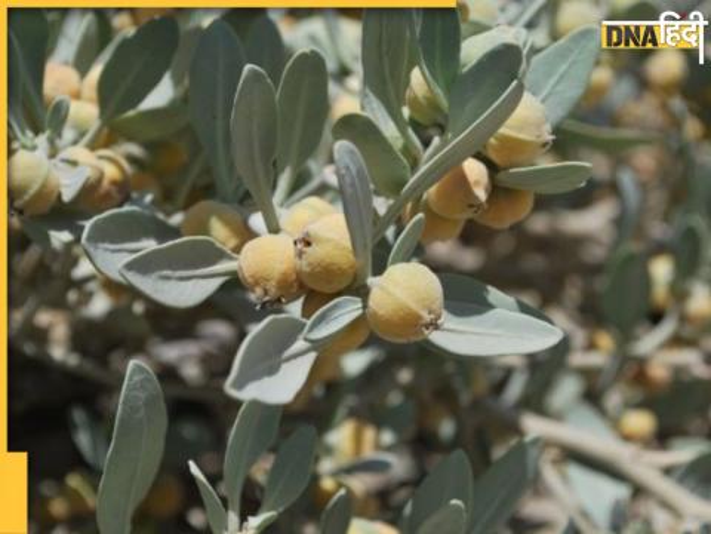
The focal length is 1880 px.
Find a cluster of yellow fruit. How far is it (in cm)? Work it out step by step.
Location: (476, 174)
Opposite edges: (427, 242), (538, 101)
Size in pixels = √((538 - 427)² + (242 - 101)²) = 179 px
True size ≈ 2.9 cm
Distance = focal length × true size / size in pixels = 1880 × 2.9 / 179 = 30.5 cm
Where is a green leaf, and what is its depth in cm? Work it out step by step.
Location: (217, 101)
Opposite edges: (214, 22), (219, 199)
Size in pixels = √((219 - 214)² + (199 - 22)²) = 177 px
True size ≈ 3.0 cm
Distance = focal length × true size / size in pixels = 1880 × 3.0 / 177 = 31.9 cm
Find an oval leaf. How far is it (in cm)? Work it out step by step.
Location: (181, 270)
Opposite edges: (125, 278), (236, 264)
Size in pixels = √((236 - 125)² + (278 - 264)²) = 112 px
True size ≈ 1.8 cm
Distance = focal length × true size / size in pixels = 1880 × 1.8 / 112 = 30.2 cm
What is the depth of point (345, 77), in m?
0.405
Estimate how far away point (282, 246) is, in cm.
29.0
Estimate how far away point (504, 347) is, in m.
0.295
